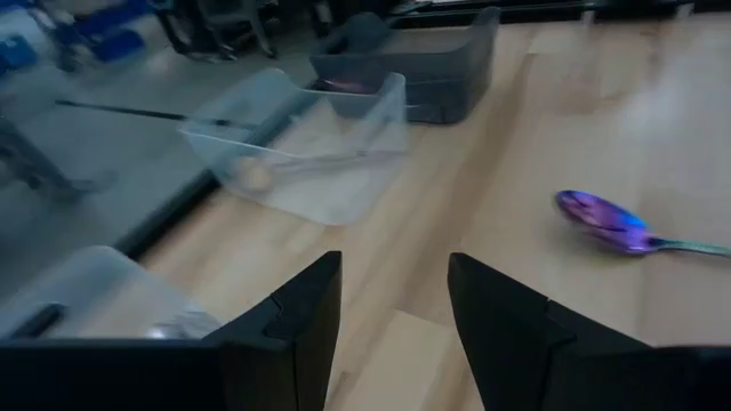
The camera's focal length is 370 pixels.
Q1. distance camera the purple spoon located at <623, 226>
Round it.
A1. 24 cm, roughly.

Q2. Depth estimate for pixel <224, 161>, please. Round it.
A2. It's roughly 35 cm from the lens.

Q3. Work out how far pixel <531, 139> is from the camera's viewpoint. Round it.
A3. Depth: 36 cm.

